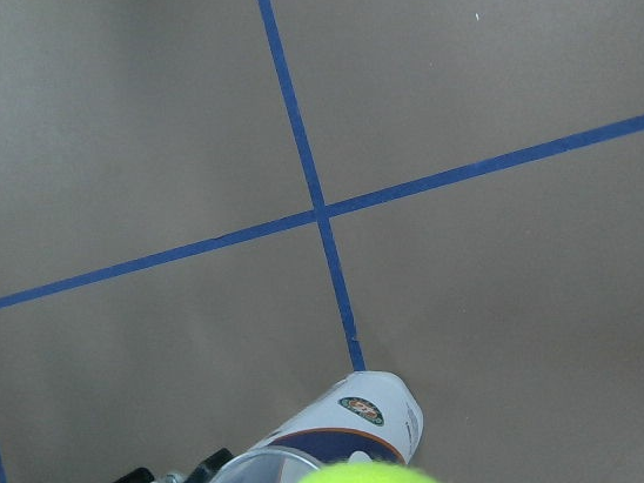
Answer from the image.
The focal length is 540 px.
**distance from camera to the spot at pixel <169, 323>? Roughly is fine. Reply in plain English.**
Depth: 480 millimetres.

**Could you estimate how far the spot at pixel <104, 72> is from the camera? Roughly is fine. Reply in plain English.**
493 millimetres from the camera.

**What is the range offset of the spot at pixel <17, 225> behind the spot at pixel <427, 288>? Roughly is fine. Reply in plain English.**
About 118 millimetres further away.

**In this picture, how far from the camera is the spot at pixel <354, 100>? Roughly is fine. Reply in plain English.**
About 424 millimetres.

